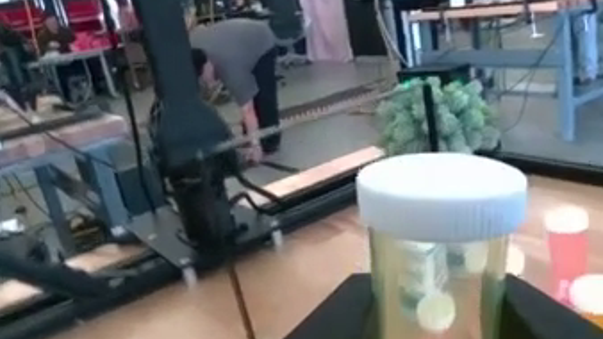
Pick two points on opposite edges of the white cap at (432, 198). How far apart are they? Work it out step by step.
True span ≈ 2.5 cm
Edges: (357, 198), (525, 198)
Span in the image = 525 − 357 = 168 px
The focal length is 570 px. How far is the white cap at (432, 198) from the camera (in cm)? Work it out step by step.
Distance from the camera = focal length × true span ÷ span in the image = 570 × 2.5 ÷ 168 = 8.5 cm
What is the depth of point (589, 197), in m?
0.645
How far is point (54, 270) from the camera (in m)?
0.543
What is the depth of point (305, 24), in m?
5.160
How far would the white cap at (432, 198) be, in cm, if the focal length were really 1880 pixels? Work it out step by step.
Distance from the camera = focal length × true span ÷ span in the image = 1880 × 2.5 ÷ 168 = 28.0 cm
